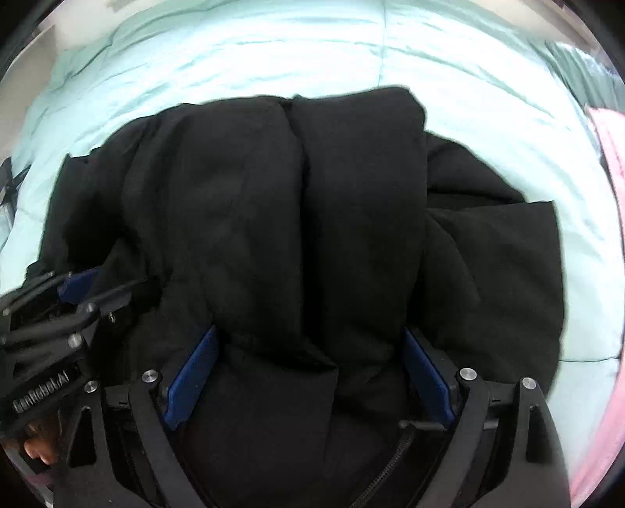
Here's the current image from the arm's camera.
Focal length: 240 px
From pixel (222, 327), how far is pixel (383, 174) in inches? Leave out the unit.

3.4

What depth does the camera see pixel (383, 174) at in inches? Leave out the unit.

3.0

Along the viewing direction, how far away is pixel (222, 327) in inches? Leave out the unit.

3.6

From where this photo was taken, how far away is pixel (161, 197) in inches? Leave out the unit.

3.9

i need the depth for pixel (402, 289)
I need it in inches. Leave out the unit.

3.3

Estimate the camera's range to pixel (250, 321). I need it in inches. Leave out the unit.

3.4

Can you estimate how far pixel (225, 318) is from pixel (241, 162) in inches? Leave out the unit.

2.5

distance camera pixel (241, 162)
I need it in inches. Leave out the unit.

3.5

